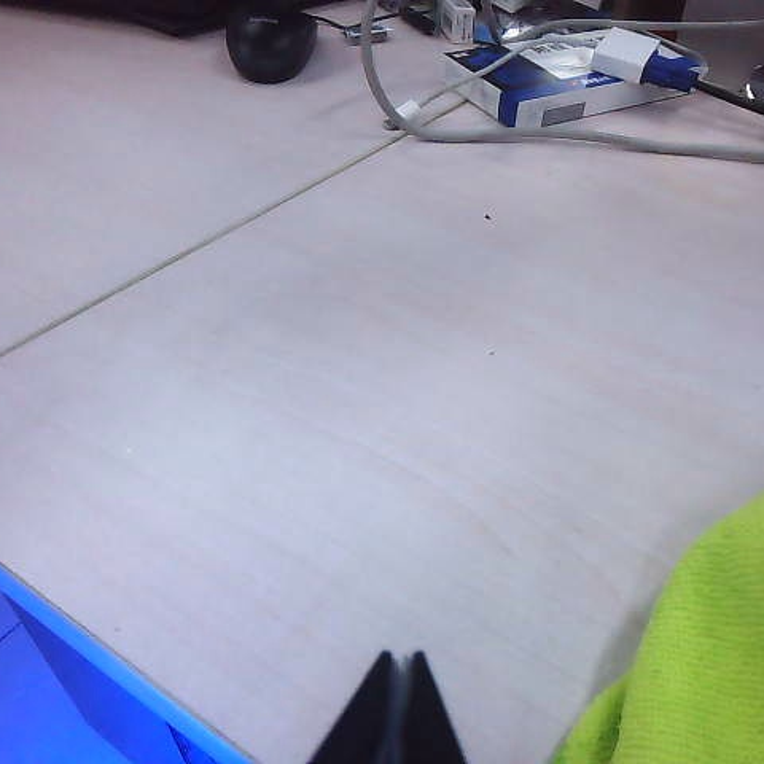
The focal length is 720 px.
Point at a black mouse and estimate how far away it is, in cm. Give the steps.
Position in the image: (269, 38)
Edge pixels: (226, 42), (314, 42)
Apparent span = 314 - 226 = 88 px
Actual span: about 6.2 cm
Distance = focal length * actual span / apparent span = 720 * 6.2 / 88 = 50.7 cm
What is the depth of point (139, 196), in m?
0.395
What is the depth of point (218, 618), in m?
0.219
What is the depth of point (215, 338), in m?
0.314
